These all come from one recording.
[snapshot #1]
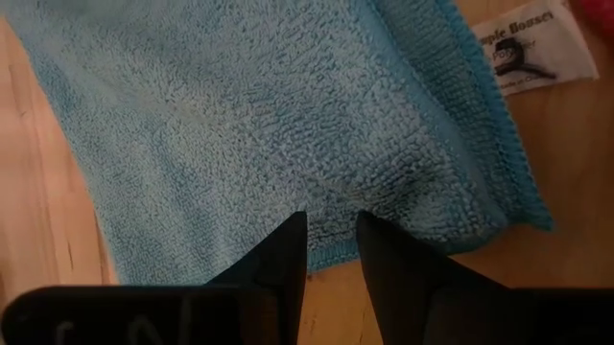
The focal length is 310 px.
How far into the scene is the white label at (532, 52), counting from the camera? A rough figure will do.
I'd say 3 inches.
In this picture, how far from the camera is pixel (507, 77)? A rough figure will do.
Roughly 3 inches.
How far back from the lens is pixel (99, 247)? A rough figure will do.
Estimated at 8 inches.
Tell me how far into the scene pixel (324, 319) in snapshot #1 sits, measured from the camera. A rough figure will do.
Maybe 5 inches.
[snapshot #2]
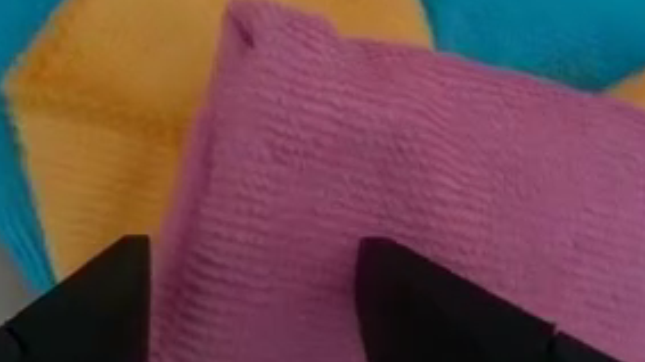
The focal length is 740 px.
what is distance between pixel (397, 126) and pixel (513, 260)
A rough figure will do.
Just about 1 inch.
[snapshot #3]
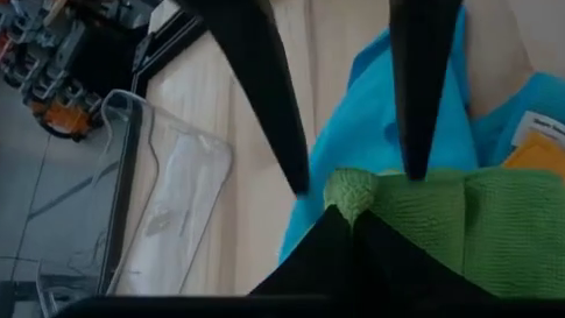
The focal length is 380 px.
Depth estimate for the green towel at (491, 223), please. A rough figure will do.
About 5 inches from the camera.
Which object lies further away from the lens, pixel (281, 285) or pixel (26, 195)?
Pixel (26, 195) is farther.
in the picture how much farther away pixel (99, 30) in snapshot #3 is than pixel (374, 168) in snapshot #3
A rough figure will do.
Pixel (99, 30) in snapshot #3 is 79 inches farther back.
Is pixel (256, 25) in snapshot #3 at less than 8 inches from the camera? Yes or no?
yes
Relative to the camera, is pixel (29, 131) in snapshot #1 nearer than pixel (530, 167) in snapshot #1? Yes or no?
no
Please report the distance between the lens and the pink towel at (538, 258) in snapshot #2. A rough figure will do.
Somewhere near 5 inches.
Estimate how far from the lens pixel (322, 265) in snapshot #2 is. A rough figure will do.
The camera is 4 inches from pixel (322, 265) in snapshot #2.
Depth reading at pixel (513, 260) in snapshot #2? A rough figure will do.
Around 5 inches.
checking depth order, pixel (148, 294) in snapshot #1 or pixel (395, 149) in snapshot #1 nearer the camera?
It looks like pixel (148, 294) in snapshot #1 is nearer.
